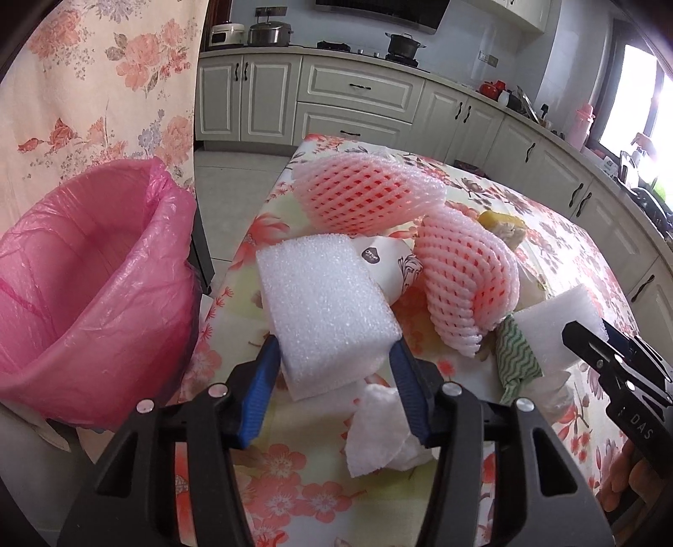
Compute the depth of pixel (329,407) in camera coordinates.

I'd estimate 15.0 centimetres.

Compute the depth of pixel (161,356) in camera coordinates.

I'd estimate 14.7 centimetres.

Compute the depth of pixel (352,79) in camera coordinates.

I'd estimate 119.4 centimetres.

